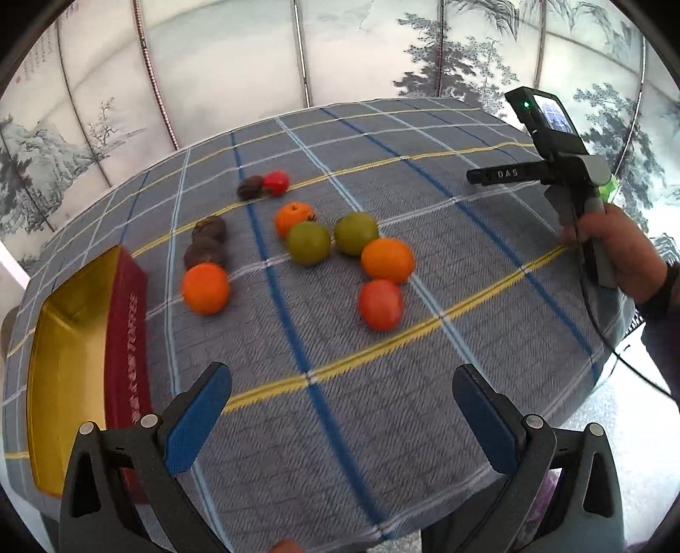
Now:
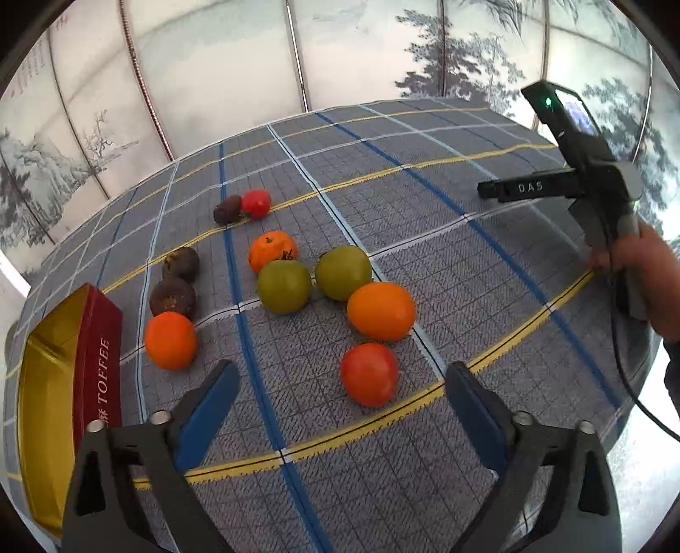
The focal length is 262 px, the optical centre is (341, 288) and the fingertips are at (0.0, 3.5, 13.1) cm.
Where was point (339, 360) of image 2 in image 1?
[354, 299]
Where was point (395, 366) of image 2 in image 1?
[400, 302]
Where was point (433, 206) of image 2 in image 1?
[427, 190]
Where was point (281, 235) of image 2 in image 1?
[304, 205]
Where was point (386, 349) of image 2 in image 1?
[394, 287]
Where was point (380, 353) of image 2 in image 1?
[389, 289]
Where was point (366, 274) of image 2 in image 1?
[375, 233]
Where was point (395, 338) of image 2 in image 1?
[399, 282]
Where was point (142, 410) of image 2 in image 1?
[171, 355]
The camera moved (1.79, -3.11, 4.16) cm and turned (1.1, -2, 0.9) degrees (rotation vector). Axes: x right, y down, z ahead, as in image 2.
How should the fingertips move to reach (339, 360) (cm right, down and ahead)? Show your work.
Match in image 1: (354, 299)
Lens distortion: small
Corrected for the turn = (354, 299) rotated by (-1.1, 2, -0.9) degrees = (363, 304)
Disparity in y = 304 − 360 = -56 px
Pixels from centre = 304 − 288 = 16 px
Depth = (focal length × move down − pixels from centre × move ahead) ÷ disparity = (262 × (-3.11) − 16 × 4.16) ÷ (-56) = (-814.82 − 66.56) ÷ (-56) = -881.38 ÷ (-56) = 15.7 cm
Right of the camera ≈ -0.1 cm
Down from the camera ≈ 4.5 cm
From the fingertips = (right, down, depth) − fingertips = (-0.1, 4.5, 15.7) − (0.0, 3.5, 13.1) = (-0.1, 1.0, 2.6) cm
Between the fingers? no
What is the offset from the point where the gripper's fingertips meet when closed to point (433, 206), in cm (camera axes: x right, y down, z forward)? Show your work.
Match in image 1: (427, 190)
Lens distortion: too large to triangulate
Estimated depth ≈ 23.1 cm
Right of the camera ≈ 8.8 cm
Down from the camera ≈ -7.8 cm
From the fingertips = (right, down, depth) − fingertips = (8.8, -7.8, 23.1) − (0.0, 3.5, 13.1) = (8.8, -11.3, 10.0) cm
Between the fingers? no
